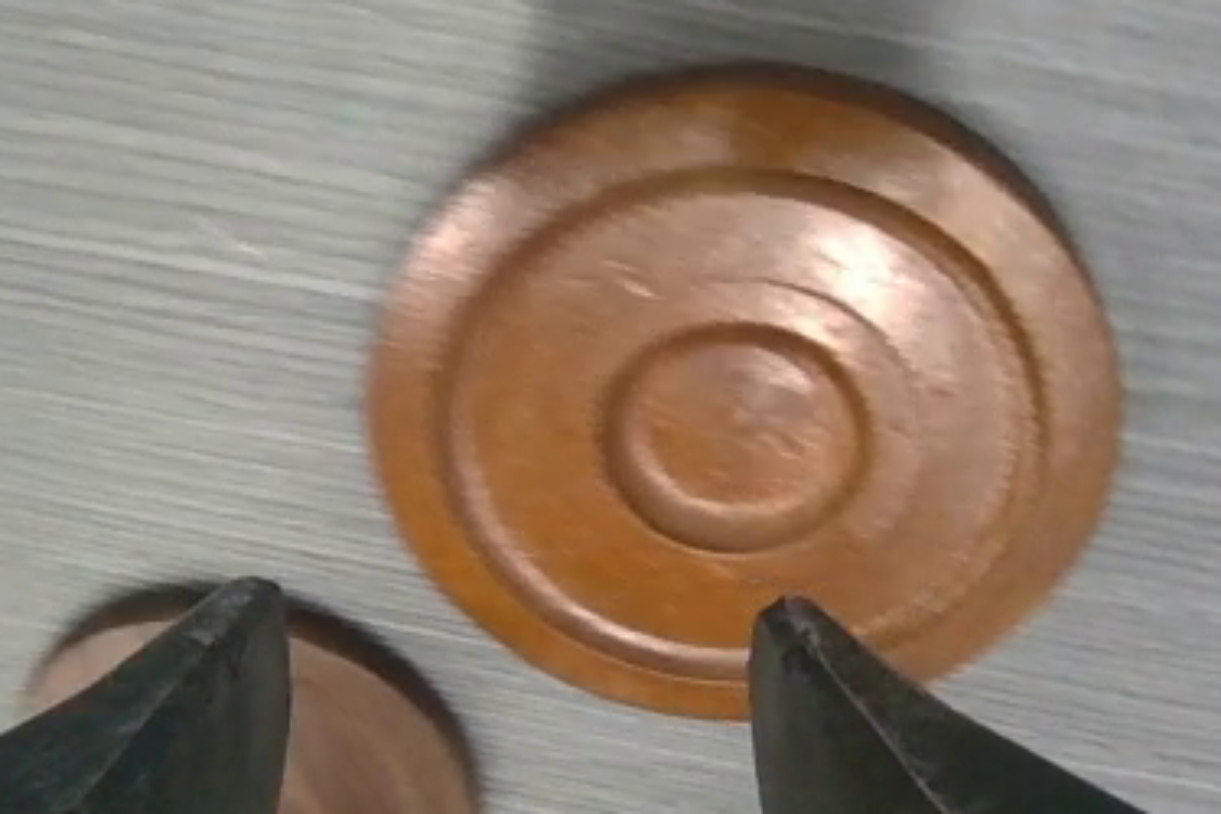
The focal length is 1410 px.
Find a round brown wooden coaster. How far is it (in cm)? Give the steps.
Pixel: (747, 363)
Edges: (380, 465), (1100, 312)
Size in the image = sqrt((1100 - 380)^2 + (465 - 312)^2) = 736 px
True size: about 10.8 cm
Distance = focal length * true size / size in the image = 1410 * 10.8 / 736 = 20.7 cm
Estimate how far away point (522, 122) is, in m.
0.195
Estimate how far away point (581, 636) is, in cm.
23.5
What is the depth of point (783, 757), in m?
0.128
